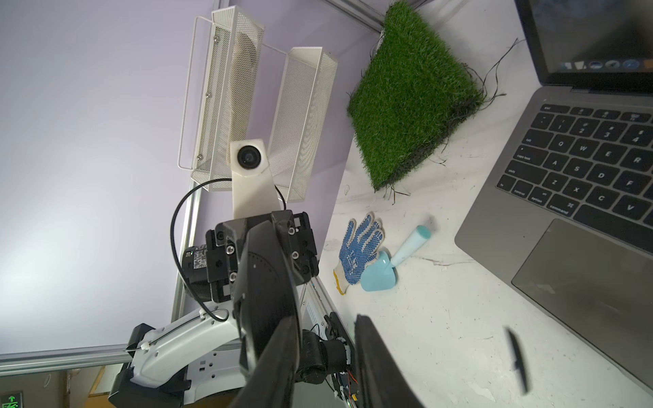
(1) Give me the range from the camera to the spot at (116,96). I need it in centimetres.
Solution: 50.2
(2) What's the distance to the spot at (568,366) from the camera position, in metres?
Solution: 0.230
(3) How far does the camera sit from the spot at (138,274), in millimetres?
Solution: 635
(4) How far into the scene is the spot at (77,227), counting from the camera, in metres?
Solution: 0.553
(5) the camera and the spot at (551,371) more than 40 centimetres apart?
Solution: Nope.
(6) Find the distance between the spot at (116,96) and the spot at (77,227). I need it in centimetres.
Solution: 31.4
